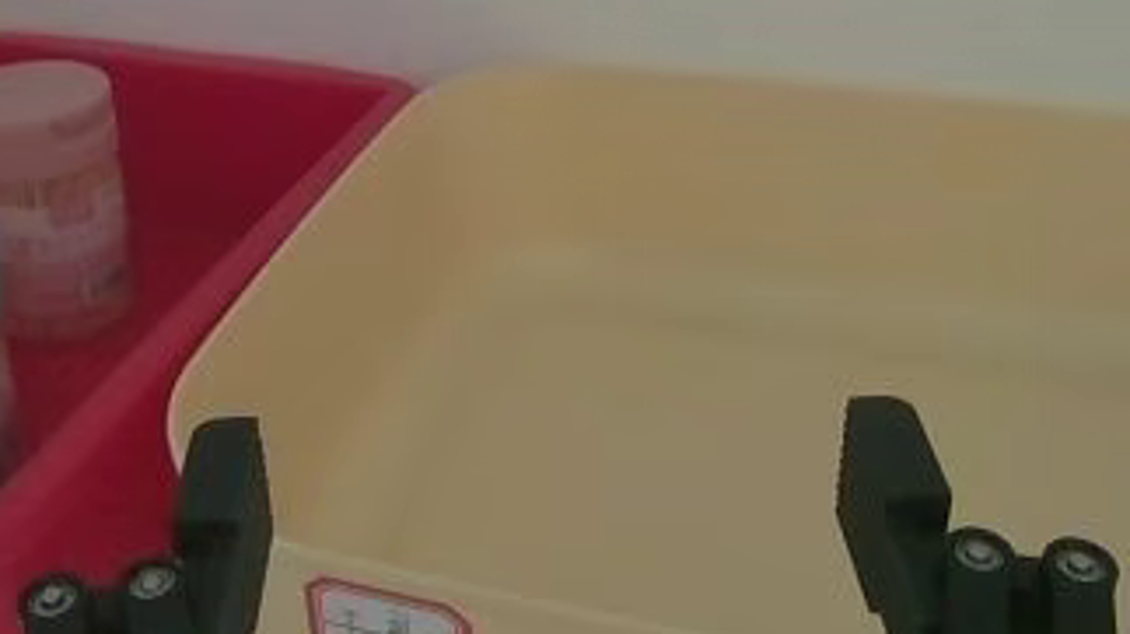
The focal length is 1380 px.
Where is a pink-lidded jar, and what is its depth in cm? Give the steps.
Pixel: (29, 124)
Endpoints: (24, 66), (69, 335)
Span in pixels = √((69 - 24)² + (335 - 66)²) = 273 px
True span ≈ 8.7 cm
Depth = focal length · true span / span in pixels = 1380 · 8.7 / 273 = 44.0 cm
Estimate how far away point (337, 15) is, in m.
0.487
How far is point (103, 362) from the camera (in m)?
0.431
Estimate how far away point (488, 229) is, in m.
0.470
